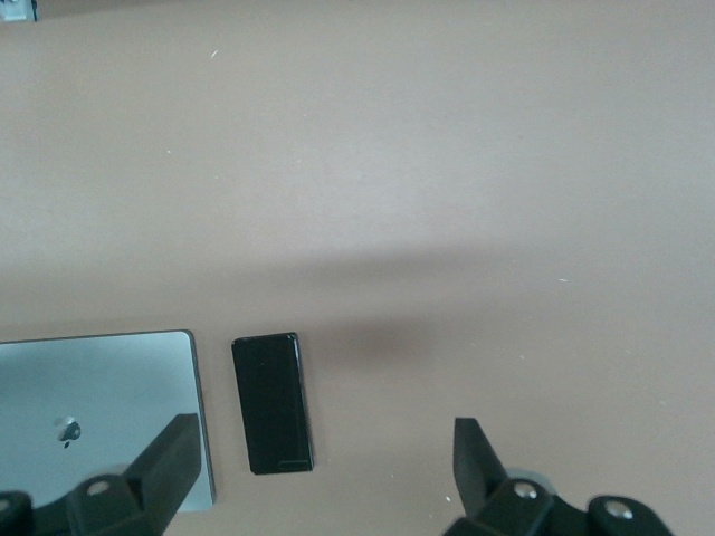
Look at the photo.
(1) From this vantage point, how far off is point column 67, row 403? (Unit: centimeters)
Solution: 48.2
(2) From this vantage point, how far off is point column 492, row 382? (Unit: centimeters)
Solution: 47.2
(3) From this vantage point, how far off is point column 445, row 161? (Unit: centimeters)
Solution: 44.8
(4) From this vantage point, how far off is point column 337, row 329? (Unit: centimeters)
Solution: 47.2
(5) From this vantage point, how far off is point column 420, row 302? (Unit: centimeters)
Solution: 46.5
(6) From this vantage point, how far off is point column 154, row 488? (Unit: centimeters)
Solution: 11.7
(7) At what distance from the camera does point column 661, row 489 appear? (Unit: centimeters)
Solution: 47.9
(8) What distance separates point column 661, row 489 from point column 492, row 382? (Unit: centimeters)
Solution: 22.9
